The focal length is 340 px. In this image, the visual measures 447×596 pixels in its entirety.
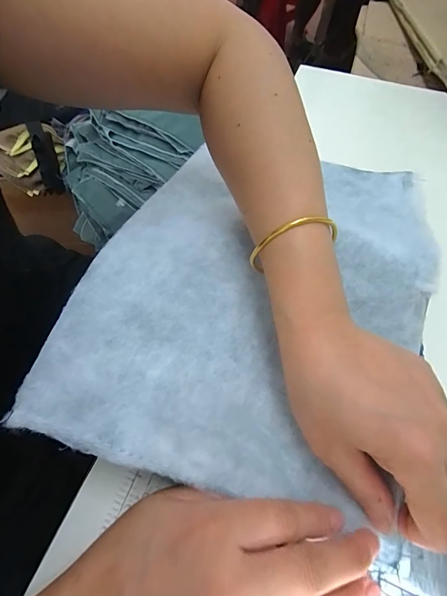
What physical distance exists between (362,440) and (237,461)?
77 mm

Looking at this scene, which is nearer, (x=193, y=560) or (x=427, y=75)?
(x=193, y=560)

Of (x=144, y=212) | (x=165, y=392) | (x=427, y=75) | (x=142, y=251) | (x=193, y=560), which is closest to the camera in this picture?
(x=193, y=560)

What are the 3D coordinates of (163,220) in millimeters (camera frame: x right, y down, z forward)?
(-51, -67, 278)

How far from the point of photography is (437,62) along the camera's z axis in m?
0.48

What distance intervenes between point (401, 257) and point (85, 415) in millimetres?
238

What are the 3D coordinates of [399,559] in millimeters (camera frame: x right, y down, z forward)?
(98, 142, 214)

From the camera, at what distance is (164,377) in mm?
233

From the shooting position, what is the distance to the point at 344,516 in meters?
0.22

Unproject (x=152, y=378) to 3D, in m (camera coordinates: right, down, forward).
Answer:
(-0.047, 0.050, 0.231)

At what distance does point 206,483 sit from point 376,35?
80.5 centimetres

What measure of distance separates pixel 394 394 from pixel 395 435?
1.9 cm

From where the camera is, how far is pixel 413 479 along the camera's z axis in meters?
0.18

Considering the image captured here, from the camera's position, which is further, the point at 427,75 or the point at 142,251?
the point at 427,75

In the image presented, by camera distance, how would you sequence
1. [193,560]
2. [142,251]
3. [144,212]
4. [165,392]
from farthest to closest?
[144,212] > [142,251] > [165,392] > [193,560]

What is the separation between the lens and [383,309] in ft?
0.82

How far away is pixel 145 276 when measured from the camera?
245 mm

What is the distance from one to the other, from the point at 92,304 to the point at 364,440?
0.18 m

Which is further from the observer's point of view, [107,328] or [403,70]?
[403,70]

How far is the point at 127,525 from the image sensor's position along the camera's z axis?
7.62 inches

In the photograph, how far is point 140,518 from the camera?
0.19 meters

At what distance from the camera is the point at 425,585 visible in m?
0.22

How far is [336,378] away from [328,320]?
31mm
